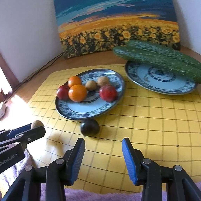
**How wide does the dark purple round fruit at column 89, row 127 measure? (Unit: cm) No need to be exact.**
3 centimeters

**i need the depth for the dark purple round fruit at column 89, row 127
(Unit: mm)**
149 millimeters

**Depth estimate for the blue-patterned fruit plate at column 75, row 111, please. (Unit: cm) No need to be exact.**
20 centimeters

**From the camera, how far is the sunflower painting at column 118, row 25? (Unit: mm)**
303 millimeters

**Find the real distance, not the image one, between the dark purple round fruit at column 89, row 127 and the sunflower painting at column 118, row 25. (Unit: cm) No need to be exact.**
38 centimeters

